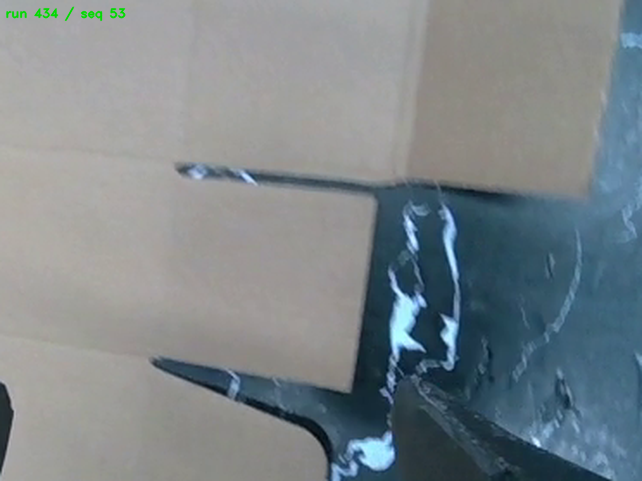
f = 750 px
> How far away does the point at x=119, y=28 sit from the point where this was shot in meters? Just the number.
0.216
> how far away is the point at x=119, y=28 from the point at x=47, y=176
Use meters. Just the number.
0.049
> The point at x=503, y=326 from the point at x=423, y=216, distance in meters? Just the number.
0.037
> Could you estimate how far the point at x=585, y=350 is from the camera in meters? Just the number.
0.205
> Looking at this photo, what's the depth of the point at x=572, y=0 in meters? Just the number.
0.199
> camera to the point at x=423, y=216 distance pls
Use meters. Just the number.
0.208
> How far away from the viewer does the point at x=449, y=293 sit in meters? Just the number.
0.209
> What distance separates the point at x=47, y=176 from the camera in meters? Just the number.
0.222
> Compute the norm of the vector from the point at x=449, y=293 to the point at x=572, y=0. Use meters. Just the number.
0.079
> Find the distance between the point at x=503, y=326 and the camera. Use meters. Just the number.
0.207
